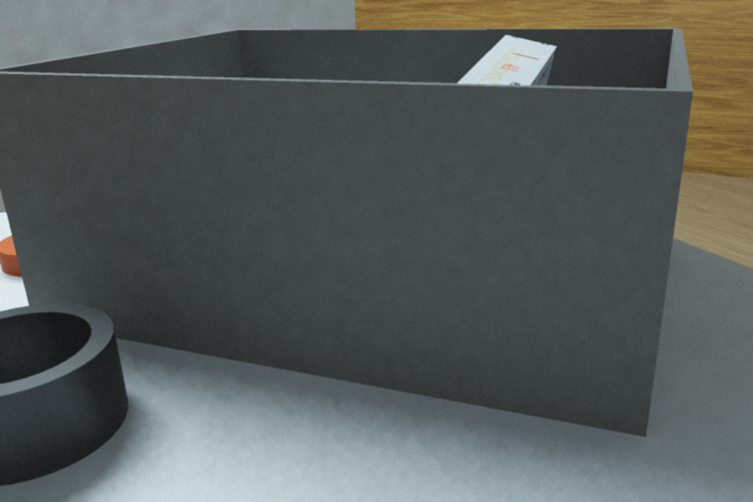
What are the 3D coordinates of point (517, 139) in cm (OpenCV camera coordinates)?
(6.4, -5.1, 31.8)

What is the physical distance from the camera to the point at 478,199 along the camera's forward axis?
33.5cm

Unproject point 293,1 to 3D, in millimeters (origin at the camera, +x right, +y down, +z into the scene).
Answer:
(-125, -375, 1053)

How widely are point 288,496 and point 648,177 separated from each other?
0.21 meters

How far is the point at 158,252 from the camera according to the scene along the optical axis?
0.42 m

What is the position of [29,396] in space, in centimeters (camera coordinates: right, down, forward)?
(-15.9, 6.7, 32.0)

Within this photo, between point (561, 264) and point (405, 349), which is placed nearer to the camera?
point (561, 264)

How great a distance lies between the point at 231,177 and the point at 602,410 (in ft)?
0.75

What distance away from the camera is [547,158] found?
12.44 inches

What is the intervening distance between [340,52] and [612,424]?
1.399ft

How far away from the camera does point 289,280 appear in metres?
0.39

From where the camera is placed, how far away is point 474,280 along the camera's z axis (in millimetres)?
351

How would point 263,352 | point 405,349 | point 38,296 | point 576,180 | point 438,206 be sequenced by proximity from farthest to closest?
point 38,296 → point 263,352 → point 405,349 → point 438,206 → point 576,180

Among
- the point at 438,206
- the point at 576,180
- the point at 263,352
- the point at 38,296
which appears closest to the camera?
the point at 576,180

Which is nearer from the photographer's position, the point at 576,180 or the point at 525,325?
the point at 576,180

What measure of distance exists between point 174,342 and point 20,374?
0.09m

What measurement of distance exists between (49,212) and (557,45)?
40.6 cm

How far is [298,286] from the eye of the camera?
0.39 meters

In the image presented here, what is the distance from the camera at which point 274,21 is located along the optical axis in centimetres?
105.0

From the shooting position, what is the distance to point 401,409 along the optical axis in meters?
0.38

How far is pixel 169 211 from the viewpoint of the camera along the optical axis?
40.6cm

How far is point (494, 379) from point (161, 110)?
23.1 cm

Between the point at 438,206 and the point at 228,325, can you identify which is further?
the point at 228,325
